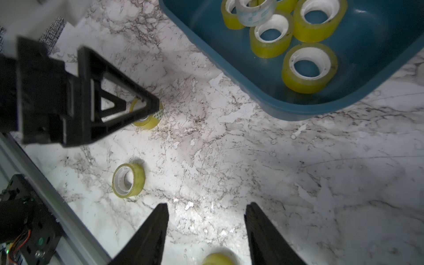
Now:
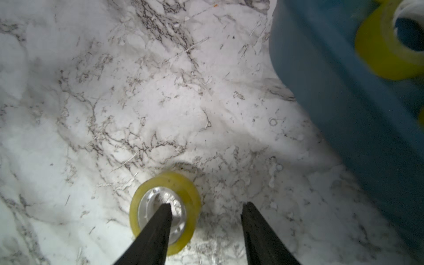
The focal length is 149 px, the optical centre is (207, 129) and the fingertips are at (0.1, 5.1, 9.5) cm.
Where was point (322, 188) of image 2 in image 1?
[215, 84]
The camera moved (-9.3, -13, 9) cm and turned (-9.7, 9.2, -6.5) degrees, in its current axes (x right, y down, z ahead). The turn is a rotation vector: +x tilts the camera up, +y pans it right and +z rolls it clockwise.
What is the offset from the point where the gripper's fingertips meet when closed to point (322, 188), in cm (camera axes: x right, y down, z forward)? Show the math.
Match in image 1: (215, 84)
Lens distortion: small, but non-square pixels can throw off triangulation
Depth by eye ~ 10.4 cm
Right of the camera ~ 8.1 cm
Down from the camera ~ 3.8 cm
From the fingertips = (right, down, depth) - fingertips = (8.1, 3.8, 10.4) - (0.1, 5.1, 9.5) = (8.0, -1.3, 0.9) cm
Between the fingers? no
